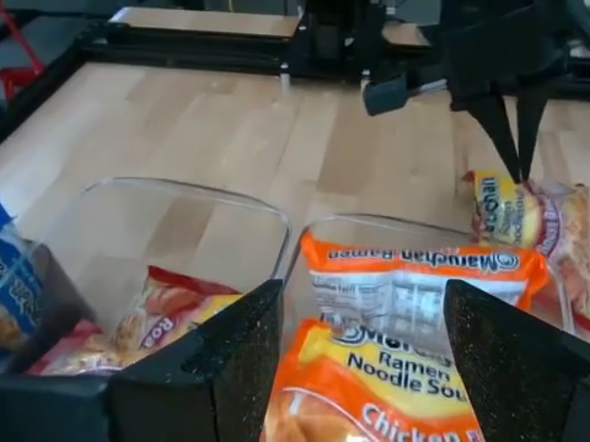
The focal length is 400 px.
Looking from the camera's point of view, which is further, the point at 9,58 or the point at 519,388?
the point at 9,58

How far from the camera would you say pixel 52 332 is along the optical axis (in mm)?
289

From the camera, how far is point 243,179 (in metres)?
0.426

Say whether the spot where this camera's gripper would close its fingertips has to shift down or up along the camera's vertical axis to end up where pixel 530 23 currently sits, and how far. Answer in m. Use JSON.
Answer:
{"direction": "up", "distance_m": 0.115}

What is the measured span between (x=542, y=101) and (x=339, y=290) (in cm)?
17.0

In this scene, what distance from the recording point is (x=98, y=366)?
22.2 centimetres

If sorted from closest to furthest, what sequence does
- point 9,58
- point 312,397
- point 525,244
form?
point 312,397 → point 525,244 → point 9,58

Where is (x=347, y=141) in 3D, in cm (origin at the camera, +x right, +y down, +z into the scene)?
(6.0, -9.0, 45.3)

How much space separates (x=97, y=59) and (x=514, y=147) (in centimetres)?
58.0

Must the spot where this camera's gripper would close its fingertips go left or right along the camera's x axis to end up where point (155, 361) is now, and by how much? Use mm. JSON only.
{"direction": "left", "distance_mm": 40}

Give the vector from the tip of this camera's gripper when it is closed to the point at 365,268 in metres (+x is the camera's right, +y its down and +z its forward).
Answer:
(0.021, 0.006, 0.111)

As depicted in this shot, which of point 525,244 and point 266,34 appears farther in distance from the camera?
point 266,34

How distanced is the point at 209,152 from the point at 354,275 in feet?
0.954

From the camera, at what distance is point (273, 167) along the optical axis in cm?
43.5

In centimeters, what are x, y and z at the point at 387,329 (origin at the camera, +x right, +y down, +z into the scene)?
(5.4, 6.3, 22.6)

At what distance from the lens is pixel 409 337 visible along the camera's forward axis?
0.740 feet

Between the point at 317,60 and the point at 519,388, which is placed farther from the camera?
the point at 317,60

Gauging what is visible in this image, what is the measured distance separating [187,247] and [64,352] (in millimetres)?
143

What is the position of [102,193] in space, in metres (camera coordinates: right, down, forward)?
(-0.200, -0.029, 0.430)

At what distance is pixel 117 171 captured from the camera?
45.0 cm

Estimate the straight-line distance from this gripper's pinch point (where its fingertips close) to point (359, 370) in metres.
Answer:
0.104

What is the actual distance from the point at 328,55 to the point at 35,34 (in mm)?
2730

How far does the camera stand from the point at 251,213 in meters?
0.396

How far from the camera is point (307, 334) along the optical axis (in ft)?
0.716

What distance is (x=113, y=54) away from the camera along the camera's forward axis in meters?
0.588

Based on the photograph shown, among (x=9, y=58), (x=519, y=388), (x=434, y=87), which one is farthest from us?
(x=9, y=58)

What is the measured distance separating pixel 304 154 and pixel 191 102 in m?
0.181
